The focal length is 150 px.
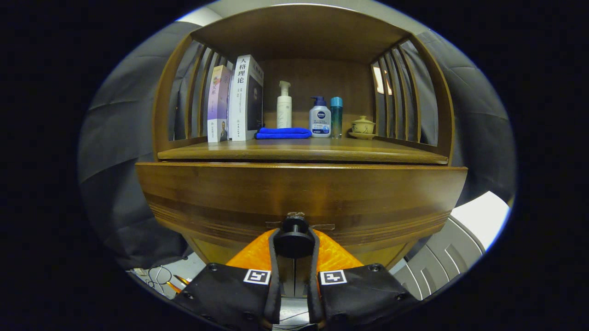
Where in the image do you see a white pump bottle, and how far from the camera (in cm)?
(284, 106), 37.7 cm

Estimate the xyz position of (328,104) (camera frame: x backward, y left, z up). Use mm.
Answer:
(-460, -104, 264)

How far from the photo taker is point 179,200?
153mm

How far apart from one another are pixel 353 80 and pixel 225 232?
0.61m

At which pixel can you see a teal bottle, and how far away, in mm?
(336, 116), 388 mm

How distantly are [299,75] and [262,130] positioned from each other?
303 millimetres

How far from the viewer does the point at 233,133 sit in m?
0.31

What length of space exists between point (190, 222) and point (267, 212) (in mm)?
126

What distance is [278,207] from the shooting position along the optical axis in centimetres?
14.7

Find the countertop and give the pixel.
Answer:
(299, 149)

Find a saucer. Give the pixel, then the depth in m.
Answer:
[362,135], 0.400 m

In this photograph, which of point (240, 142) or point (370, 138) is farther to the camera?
point (370, 138)

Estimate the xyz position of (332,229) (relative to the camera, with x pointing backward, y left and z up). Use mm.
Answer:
(-155, -38, -74)

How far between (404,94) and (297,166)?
0.37m

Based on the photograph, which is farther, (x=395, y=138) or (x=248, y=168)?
(x=395, y=138)

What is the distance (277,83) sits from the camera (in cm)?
44.2

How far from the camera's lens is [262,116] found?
1.559 ft

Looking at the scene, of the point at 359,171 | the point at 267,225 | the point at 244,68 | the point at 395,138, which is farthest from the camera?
the point at 395,138

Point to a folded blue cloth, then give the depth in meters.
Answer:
[283, 133], 0.347 meters

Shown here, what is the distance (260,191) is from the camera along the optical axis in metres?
0.14

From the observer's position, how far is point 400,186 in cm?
13.6

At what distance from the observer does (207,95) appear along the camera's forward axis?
0.30 meters
